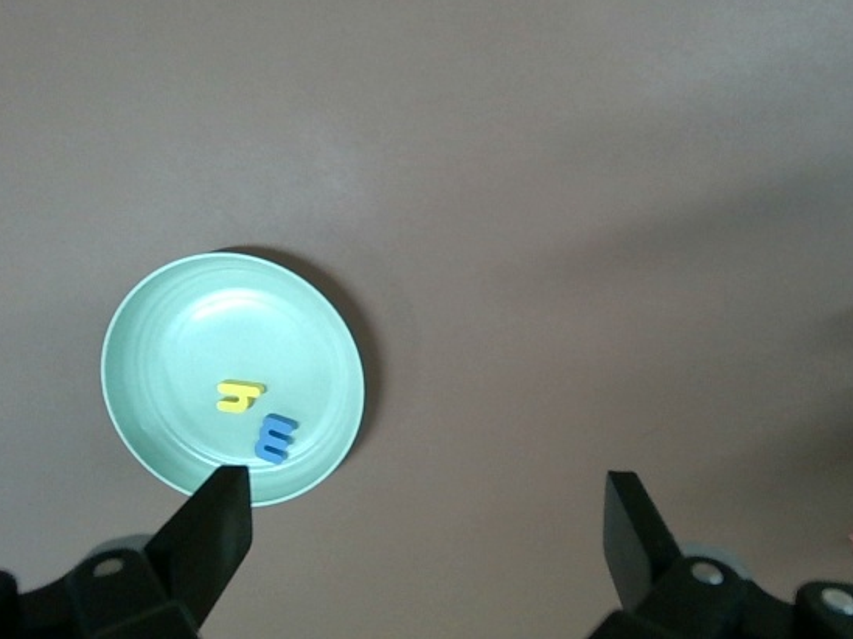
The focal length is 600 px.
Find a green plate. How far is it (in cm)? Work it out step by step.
Position in the image: (212, 319)
Opposite edges: (103, 353), (362, 399)
Apparent size = sqrt((362 - 103)**2 + (399 - 353)**2) = 263 px
True size ~ 19.7 cm
Distance = focal length * true size / apparent size = 600 * 19.7 / 263 = 44.9 cm
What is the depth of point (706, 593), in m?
0.099
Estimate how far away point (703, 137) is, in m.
0.428
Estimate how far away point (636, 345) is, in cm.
45.7
